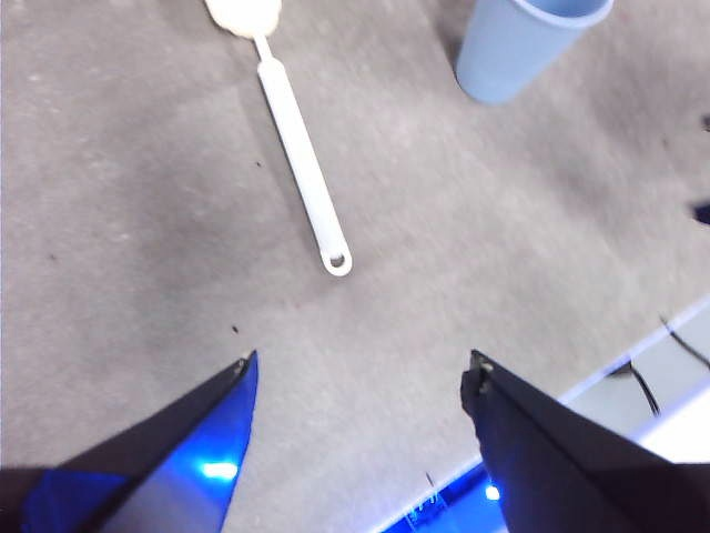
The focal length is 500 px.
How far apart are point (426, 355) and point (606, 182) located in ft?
0.710

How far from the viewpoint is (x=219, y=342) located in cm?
32.6

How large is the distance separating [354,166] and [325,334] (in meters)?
0.131

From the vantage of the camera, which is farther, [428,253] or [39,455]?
[428,253]

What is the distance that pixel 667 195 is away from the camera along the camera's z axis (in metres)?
0.425

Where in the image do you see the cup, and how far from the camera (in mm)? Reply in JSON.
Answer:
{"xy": [521, 46], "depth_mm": 331}

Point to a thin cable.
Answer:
[679, 340]

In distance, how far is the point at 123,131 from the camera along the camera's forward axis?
35.6 centimetres

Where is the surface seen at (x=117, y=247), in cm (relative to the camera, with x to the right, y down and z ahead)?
(-16.1, -1.3, 33.2)

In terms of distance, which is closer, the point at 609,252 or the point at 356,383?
the point at 356,383

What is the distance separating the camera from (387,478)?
322 millimetres

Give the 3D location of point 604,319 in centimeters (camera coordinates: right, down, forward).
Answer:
(18.1, 3.9, 38.2)

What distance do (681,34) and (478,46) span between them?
26.6cm

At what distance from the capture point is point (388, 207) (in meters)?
0.376

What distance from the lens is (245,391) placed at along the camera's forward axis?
0.120 m

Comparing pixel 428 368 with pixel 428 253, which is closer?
pixel 428 368

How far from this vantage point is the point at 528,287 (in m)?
0.378

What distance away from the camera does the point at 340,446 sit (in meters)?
0.322

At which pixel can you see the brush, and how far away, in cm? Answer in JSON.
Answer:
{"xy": [301, 156], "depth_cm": 37.0}

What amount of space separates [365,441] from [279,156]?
0.210 m
